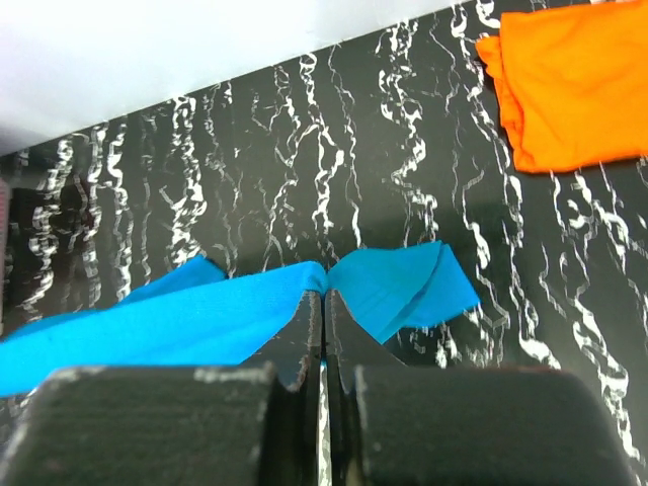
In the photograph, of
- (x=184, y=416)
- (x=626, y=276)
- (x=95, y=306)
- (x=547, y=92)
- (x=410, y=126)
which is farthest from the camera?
(x=95, y=306)

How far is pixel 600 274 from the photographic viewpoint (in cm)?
42.7

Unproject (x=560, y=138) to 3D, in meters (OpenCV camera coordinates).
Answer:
(0.263, -0.124, 0.445)

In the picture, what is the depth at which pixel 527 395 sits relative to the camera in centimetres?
3.3

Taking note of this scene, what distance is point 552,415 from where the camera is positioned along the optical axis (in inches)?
1.24

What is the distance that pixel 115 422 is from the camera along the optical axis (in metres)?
0.031

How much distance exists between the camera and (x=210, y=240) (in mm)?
566

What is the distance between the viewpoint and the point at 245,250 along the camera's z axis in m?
0.548

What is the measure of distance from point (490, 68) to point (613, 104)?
0.144 m

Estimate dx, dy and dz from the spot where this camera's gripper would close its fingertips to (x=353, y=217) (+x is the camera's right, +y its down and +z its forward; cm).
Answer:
(3.5, -5.9, 36.9)

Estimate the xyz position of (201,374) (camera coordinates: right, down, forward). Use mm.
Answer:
(-11, 11, 34)

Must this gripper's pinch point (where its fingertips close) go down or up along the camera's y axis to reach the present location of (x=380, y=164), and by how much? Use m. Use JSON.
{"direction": "up", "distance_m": 0.129}

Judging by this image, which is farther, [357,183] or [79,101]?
[79,101]

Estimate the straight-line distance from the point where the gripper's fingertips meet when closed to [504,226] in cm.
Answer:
38.2

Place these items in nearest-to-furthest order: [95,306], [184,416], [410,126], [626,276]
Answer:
1. [184,416]
2. [626,276]
3. [410,126]
4. [95,306]

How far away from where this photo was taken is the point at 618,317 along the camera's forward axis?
1.359 feet

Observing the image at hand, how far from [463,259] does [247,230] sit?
0.288 meters

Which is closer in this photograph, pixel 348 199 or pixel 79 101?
pixel 348 199

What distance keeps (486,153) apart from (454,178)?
5.0cm

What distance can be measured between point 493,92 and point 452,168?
0.115 meters

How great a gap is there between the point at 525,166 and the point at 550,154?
0.028 metres

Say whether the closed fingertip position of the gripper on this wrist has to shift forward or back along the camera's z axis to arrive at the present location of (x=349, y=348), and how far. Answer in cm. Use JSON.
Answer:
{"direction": "back", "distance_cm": 5.9}

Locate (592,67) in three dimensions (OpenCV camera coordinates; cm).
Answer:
(30.5, -20.8, 45.2)

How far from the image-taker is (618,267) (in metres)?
0.425

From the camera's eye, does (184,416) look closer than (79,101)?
Yes

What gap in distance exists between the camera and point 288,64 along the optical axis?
602 mm

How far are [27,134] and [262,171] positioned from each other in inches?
17.64
